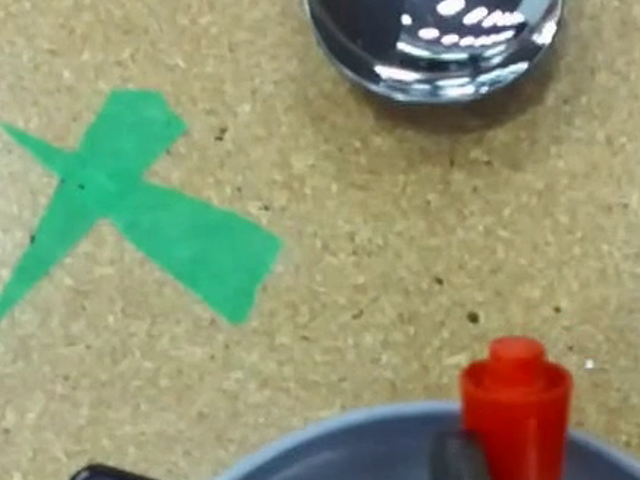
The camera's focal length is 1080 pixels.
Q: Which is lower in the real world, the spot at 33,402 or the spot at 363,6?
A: The spot at 33,402.
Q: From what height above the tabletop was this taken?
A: 24.0 cm.
